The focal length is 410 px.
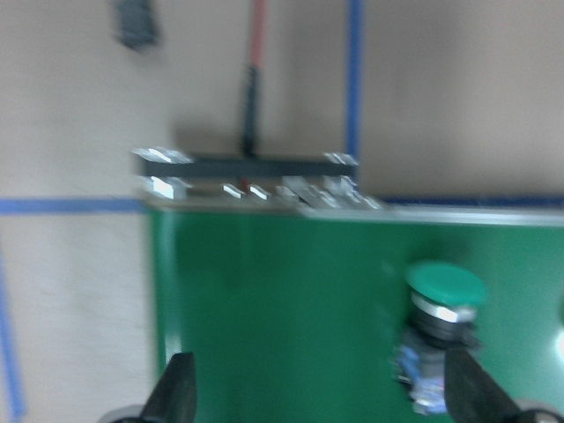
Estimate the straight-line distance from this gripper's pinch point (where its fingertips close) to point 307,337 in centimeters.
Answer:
7.3

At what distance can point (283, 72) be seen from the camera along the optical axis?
0.267 m

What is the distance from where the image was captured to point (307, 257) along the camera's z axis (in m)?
0.221

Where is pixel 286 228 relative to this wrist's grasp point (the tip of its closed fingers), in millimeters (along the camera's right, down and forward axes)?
(-11, -49, 56)

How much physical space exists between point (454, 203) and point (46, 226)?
0.942 ft

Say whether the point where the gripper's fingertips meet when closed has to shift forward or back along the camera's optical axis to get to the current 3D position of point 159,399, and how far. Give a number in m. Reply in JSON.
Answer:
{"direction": "back", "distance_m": 0.046}

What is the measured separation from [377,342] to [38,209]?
8.90 inches

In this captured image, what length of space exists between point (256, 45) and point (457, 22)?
141mm

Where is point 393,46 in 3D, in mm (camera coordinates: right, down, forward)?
(74, -113, 276)

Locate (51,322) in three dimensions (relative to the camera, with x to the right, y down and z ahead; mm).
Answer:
(-159, 74, 278)

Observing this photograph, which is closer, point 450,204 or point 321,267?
point 321,267

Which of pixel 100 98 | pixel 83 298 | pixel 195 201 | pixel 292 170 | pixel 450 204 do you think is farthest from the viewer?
pixel 450 204

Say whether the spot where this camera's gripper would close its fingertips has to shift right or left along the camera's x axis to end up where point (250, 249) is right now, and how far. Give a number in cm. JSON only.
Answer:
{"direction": "left", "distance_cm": 3.0}

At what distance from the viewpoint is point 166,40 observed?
25.0cm

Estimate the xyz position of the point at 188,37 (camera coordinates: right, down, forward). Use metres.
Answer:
(-0.059, -0.108, 0.251)

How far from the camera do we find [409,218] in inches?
8.98

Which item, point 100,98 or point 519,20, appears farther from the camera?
point 519,20

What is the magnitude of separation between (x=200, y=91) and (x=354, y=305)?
16.3 centimetres

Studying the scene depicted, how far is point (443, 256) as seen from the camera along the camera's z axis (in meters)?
0.237

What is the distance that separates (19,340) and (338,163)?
0.244 metres

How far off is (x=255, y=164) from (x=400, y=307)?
0.387 ft

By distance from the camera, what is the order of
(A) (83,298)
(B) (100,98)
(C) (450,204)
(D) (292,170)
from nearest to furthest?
1. (D) (292,170)
2. (B) (100,98)
3. (A) (83,298)
4. (C) (450,204)

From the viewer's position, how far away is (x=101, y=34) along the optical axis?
0.796ft

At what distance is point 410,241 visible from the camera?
231 mm

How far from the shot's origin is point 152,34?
9.29 inches

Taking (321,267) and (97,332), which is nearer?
(321,267)

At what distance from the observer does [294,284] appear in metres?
0.223
